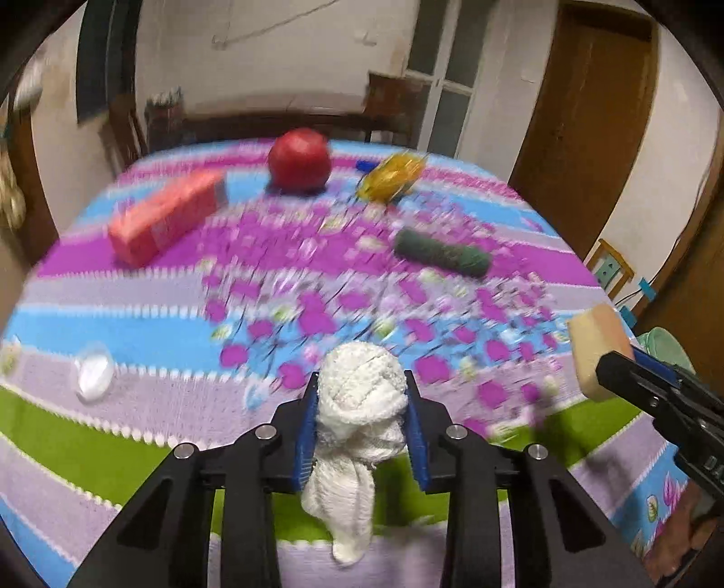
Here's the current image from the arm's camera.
Which has the larger distance to the camera, the point at (434, 90) or the point at (227, 454)?
The point at (434, 90)
Tell me how much more distant the point at (293, 95) is than the point at (354, 143).
671 mm
Estimate the distance between the camera and the point at (207, 222).
246 mm
Do you think the point at (585, 182) or the point at (469, 281) is closer to the camera?
The point at (469, 281)
I need the actual distance from the point at (227, 454) to the point at (354, 143), not the on-screen one.
567 mm
What's the distance between the point at (293, 95) and the point at (469, 281)?
1538 mm
What's the as-the-crow-flies distance from the point at (585, 182) to the point at (434, 90)?
1337 mm
